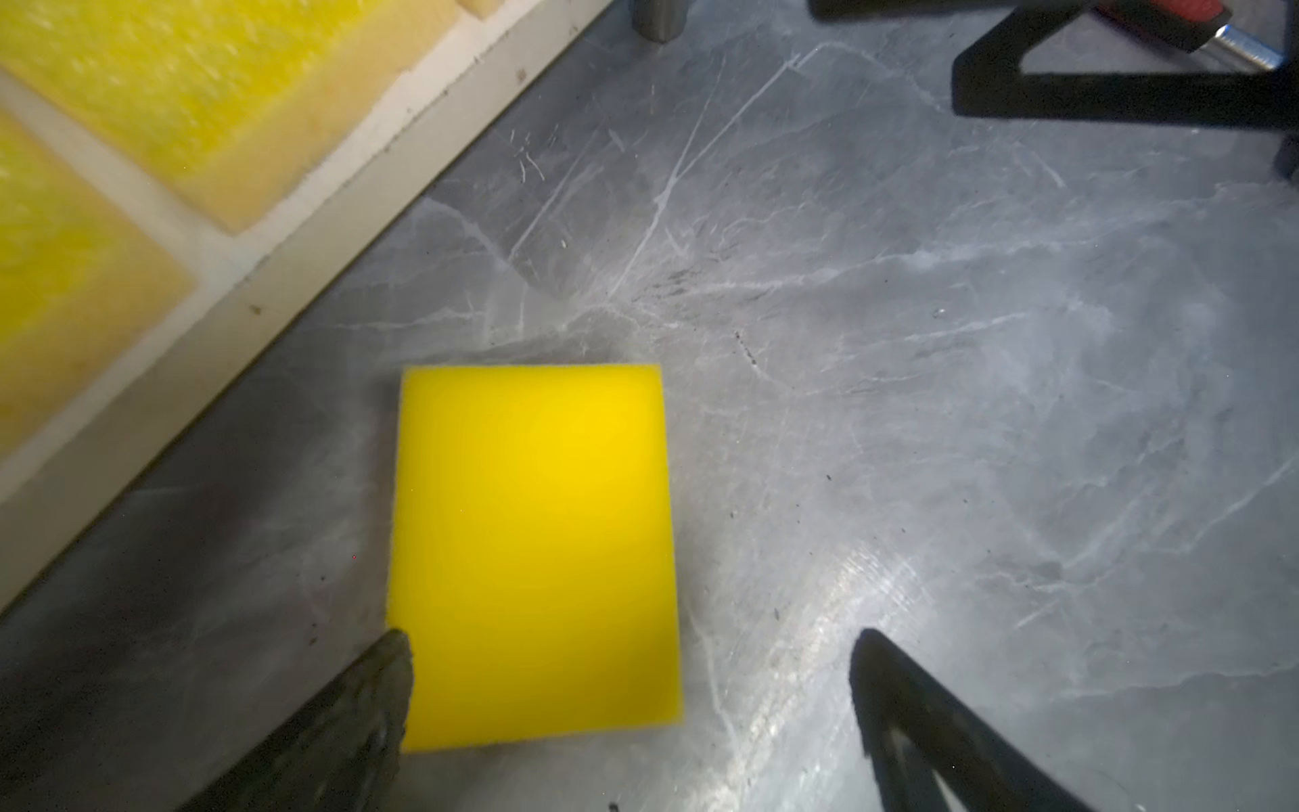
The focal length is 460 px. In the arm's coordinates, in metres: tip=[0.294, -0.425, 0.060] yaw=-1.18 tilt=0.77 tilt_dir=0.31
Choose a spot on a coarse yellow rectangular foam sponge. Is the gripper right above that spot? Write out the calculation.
Coarse yellow rectangular foam sponge: pixel (227, 91)
Going straight down, the gripper lands at: (624, 644)
Offset right in the picture ≈ -0.072 m
Offset up in the picture ≈ 0.091 m
Picture right, in the arm's axes = (cos(yaw), sin(yaw)) = (cos(-1.18), sin(-1.18)) = (0.381, -0.925)
Picture up, in the arm's axes = (-sin(yaw), cos(yaw)) = (0.925, 0.381)
Move = offset right × picture right + offset up × picture up = -0.072 × (0.381, -0.925) + 0.091 × (0.925, 0.381) = (0.057, 0.101) m
Goal = tip + move = (0.294, -0.425) + (0.057, 0.101) = (0.351, -0.324) m
Length of the move = √(0.057² + 0.101²) = 0.116 m
Lined up (within 0.02 m)? 0.116 ≥ 0.02, so no
